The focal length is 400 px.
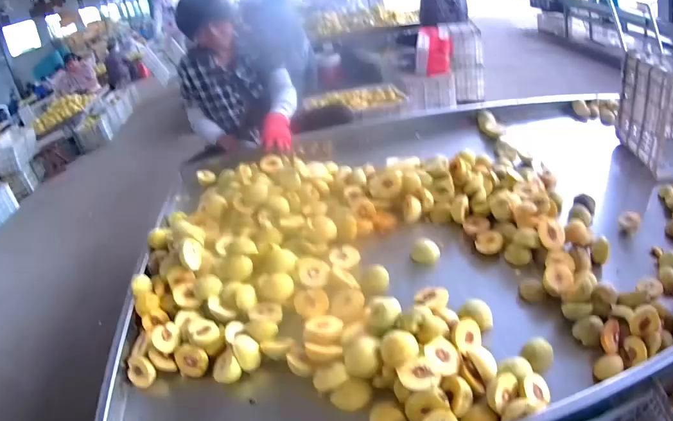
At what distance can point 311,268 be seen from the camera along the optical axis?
30.51 inches

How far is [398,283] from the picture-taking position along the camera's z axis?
2.564ft

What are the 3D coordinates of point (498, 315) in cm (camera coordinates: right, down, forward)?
(30.6, 18.8, 67.7)

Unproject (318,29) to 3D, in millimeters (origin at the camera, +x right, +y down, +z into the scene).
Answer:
(-141, -1603, 3230)

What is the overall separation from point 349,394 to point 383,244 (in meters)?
0.39

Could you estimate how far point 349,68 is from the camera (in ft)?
10.88

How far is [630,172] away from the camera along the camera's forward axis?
1131 mm

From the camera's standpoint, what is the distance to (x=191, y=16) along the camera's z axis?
1.15 meters

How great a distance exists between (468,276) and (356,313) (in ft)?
0.83

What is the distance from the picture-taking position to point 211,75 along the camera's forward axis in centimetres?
142.0

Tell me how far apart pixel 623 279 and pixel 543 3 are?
18.055 ft

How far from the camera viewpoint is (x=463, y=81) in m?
2.50

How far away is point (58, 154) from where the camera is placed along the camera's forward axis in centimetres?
321.7

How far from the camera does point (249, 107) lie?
5.270 ft

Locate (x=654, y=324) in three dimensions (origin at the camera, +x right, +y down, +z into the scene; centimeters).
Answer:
(54.9, 16.9, 49.3)
